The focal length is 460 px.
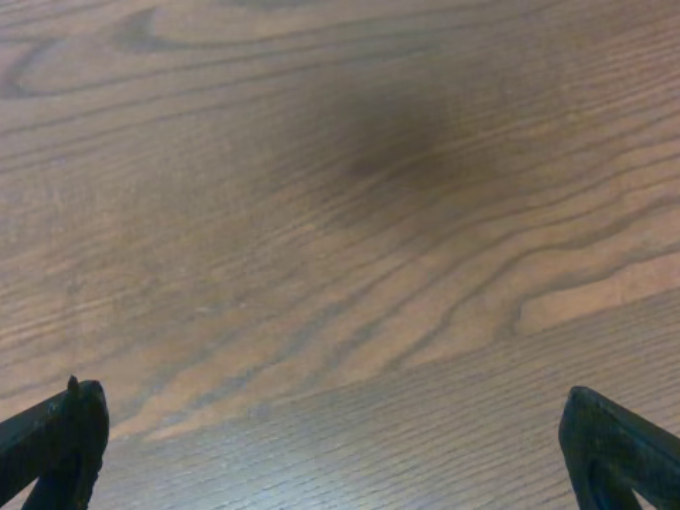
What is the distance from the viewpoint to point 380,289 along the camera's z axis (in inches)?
10.77

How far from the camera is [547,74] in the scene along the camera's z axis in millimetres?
300

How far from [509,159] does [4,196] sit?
13.03 inches

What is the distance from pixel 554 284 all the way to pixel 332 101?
0.180 metres

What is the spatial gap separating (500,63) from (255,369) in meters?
0.250

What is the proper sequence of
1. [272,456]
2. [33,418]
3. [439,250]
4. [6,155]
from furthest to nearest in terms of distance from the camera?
[6,155] > [439,250] > [272,456] > [33,418]

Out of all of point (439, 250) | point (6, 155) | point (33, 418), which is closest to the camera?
point (33, 418)

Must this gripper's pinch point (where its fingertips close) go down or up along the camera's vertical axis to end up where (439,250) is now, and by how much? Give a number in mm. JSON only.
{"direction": "up", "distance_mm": 37}

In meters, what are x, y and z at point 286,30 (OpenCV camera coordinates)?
(-0.037, -0.157, 0.318)

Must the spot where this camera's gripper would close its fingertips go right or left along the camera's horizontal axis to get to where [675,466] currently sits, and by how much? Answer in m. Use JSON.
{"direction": "right", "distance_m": 0.050}

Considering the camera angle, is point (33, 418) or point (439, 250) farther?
point (439, 250)

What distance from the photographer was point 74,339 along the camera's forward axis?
10.92 inches

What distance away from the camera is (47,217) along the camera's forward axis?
296 mm

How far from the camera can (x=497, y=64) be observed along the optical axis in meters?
0.303

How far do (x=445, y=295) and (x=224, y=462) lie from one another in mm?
158

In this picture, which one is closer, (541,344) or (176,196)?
(541,344)

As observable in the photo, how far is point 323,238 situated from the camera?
283 millimetres

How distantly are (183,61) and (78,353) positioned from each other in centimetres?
20.5

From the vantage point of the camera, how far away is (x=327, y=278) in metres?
0.277

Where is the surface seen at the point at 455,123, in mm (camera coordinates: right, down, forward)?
(74, -84, 295)

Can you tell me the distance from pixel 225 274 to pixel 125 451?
0.116 meters

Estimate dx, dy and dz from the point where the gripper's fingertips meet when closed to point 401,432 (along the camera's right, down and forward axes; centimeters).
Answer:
(3.6, 6.4, 16.0)

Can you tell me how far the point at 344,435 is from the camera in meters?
0.256

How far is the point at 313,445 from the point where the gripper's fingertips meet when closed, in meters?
0.177

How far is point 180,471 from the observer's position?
257 mm

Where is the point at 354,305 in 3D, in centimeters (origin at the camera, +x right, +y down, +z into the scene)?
(0.9, 3.0, 27.2)

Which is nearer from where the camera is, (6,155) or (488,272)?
(488,272)
